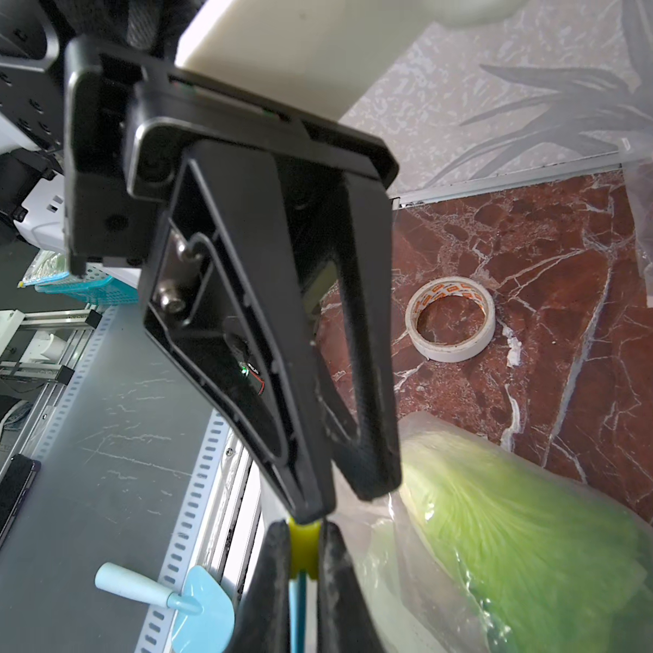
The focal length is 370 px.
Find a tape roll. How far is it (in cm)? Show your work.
Location: (448, 287)
Endpoints: (450, 277), (450, 362)
Size in pixels = 362 - 277 = 85 px
True size ≈ 9.7 cm
Depth = focal length * true size / size in pixels = 370 * 9.7 / 85 = 42.2 cm
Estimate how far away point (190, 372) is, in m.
0.114
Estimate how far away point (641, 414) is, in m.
0.313
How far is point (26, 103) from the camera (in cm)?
16.3
